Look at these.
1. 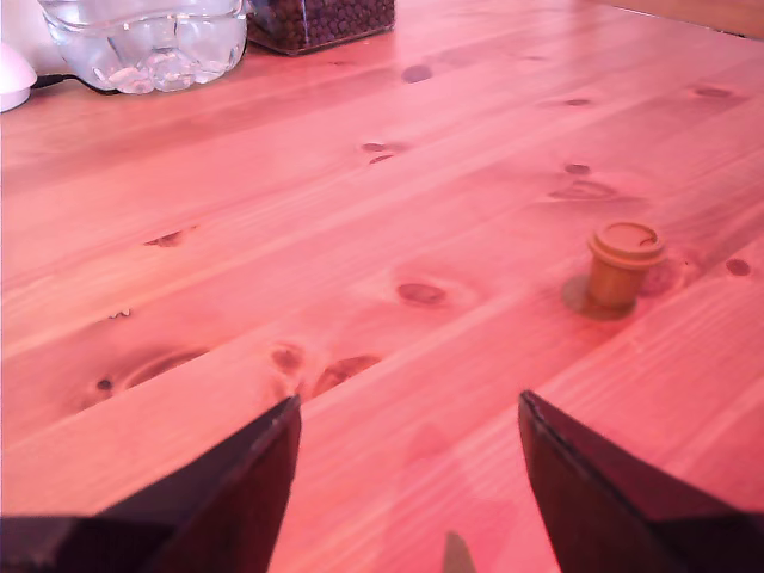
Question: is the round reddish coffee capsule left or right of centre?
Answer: Right.

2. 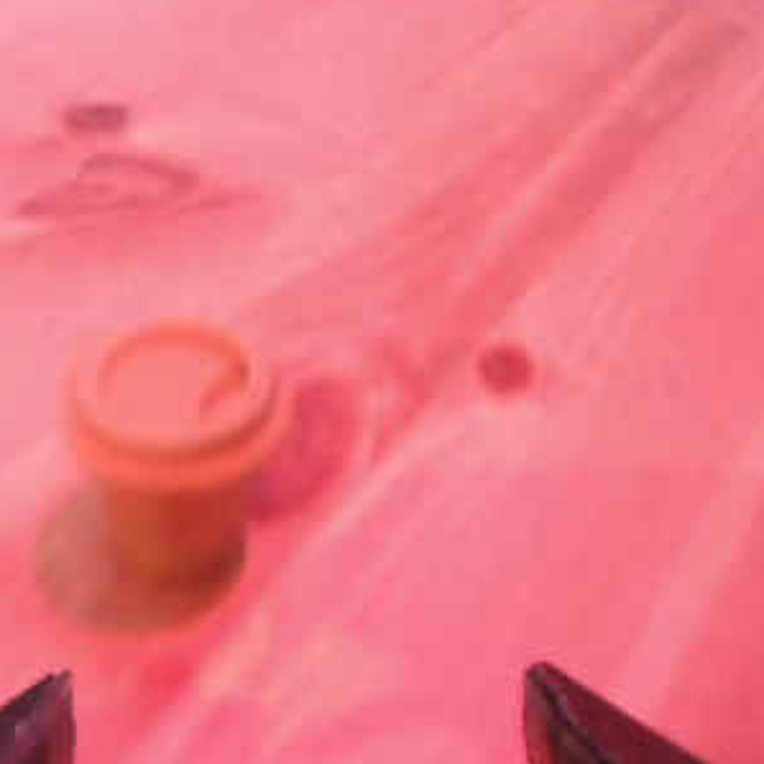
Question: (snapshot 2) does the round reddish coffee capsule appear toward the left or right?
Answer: Left.

